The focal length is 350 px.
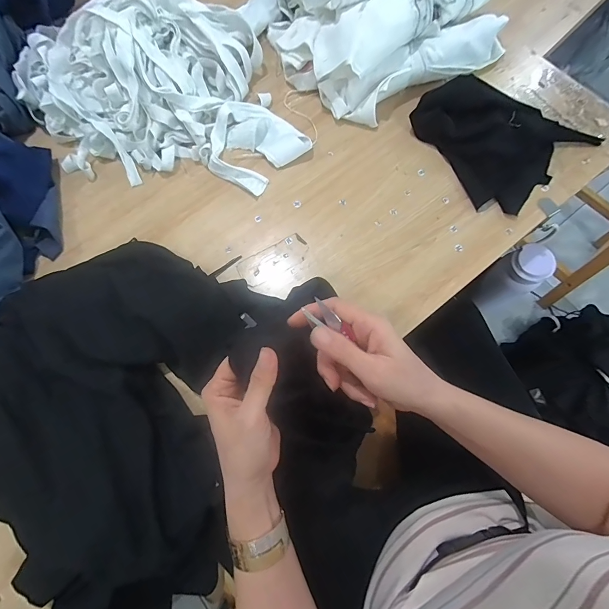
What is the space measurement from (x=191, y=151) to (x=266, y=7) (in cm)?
30.4

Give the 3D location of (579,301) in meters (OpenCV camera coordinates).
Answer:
(0.939, -0.012, 1.223)

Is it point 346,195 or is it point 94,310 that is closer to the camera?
point 94,310

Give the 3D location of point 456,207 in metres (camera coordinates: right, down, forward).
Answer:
(0.228, -0.147, 0.535)

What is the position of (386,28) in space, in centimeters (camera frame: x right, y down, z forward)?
(11.4, -38.8, 49.1)

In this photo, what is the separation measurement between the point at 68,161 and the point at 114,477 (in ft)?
1.652

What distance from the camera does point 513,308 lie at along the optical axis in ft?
4.056

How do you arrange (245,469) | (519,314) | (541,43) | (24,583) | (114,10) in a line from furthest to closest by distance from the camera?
(519,314)
(541,43)
(114,10)
(24,583)
(245,469)

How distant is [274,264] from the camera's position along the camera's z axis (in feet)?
1.729

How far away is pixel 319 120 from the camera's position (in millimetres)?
583

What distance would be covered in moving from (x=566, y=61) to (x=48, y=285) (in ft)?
5.769

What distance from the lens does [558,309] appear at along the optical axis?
1.213 m

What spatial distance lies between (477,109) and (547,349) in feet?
2.583

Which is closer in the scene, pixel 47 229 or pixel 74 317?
pixel 74 317

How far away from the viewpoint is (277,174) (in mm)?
565

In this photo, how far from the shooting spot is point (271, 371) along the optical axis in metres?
0.280

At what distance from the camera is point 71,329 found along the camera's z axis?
17.67 inches

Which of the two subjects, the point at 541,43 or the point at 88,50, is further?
the point at 541,43

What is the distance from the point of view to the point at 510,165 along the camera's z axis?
0.532 meters

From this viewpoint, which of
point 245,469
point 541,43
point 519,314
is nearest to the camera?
point 245,469

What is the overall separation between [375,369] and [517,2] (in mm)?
850

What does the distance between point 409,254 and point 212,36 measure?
0.457m

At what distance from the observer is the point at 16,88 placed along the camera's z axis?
56.4cm
